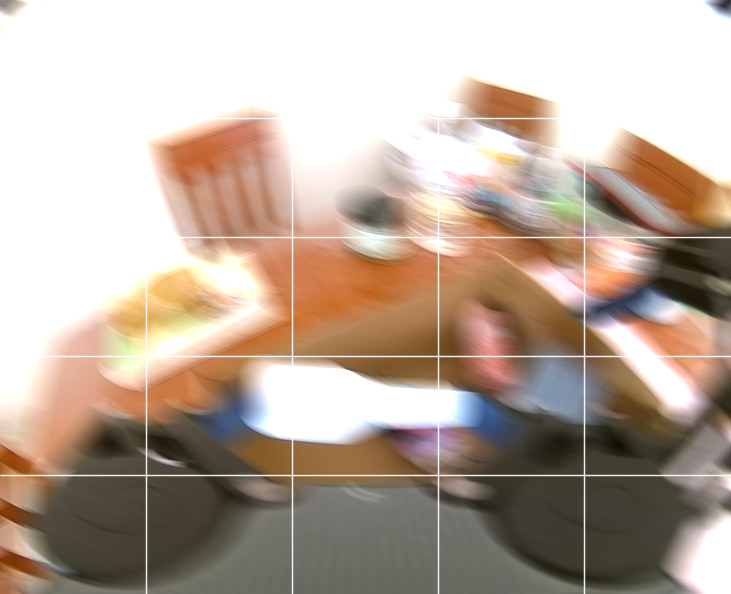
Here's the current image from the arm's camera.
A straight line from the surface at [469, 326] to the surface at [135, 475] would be 299 millimetres long.
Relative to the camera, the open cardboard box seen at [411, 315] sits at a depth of 289 millimetres.
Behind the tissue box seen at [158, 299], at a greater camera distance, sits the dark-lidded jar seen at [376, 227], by 85 millimetres.
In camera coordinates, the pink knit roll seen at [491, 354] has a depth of 276 millimetres.
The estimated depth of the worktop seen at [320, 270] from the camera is 486 millimetres.
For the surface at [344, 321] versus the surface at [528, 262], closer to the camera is the surface at [344, 321].
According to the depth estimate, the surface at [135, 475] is 52 millimetres from the camera.
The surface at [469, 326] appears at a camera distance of 311 millimetres.
